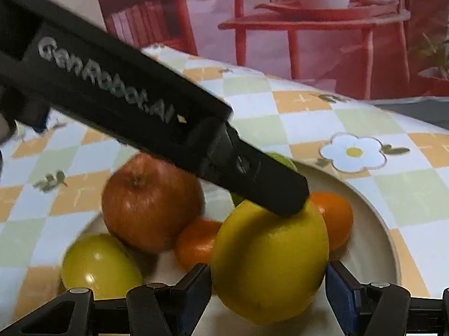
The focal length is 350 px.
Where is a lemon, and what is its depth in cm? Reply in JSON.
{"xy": [267, 264], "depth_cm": 12.5}
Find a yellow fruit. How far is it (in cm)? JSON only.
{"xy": [97, 264], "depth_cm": 16.6}
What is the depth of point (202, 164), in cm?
8.2
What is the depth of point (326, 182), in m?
0.226
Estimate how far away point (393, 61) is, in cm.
82.7
